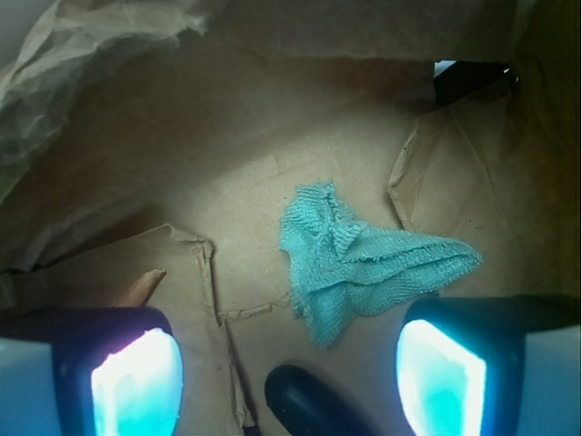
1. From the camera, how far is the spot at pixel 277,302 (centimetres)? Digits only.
15.0
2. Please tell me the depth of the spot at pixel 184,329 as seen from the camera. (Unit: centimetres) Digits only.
15.0
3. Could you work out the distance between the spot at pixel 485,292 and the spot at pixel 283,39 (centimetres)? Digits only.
14.7
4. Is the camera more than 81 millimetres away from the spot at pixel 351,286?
Yes
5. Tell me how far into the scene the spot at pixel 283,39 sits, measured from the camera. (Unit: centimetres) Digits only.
10.7
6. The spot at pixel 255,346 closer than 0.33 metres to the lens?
Yes
